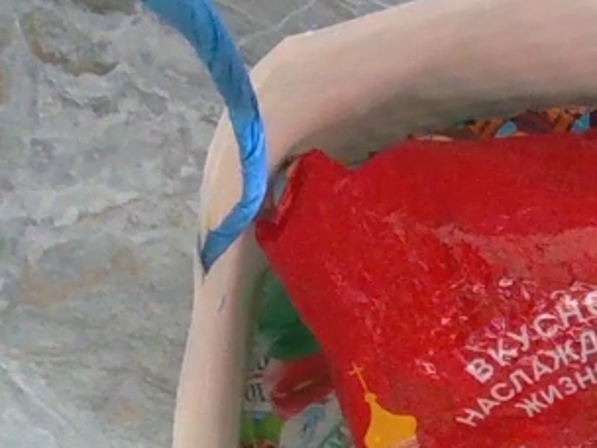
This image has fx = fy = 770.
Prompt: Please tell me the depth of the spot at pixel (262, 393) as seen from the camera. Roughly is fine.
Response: 12 inches

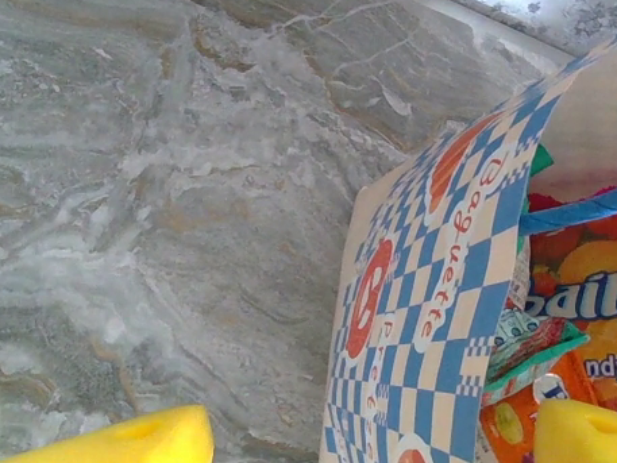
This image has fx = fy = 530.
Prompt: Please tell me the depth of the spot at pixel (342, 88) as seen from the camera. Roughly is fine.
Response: 16 inches

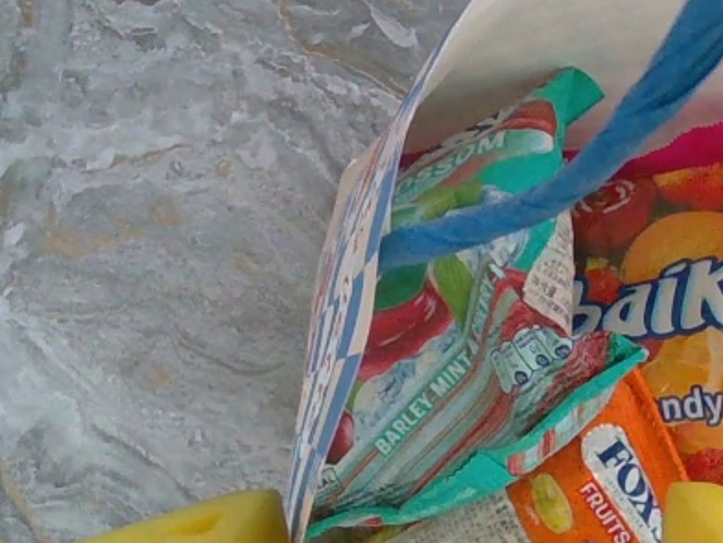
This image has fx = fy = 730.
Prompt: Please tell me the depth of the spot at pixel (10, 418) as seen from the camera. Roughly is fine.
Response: 13 inches

